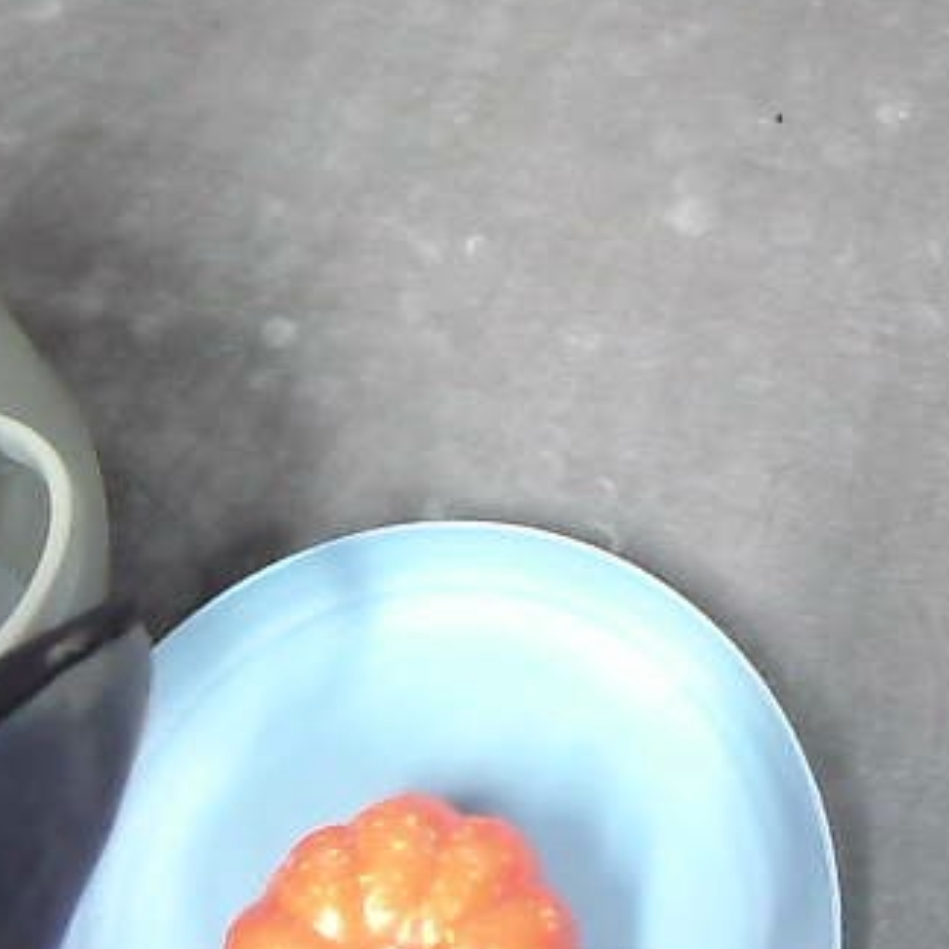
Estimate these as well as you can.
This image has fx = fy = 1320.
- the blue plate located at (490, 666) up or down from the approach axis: Down
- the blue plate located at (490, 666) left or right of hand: Left
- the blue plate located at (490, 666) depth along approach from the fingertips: 7.8 inches
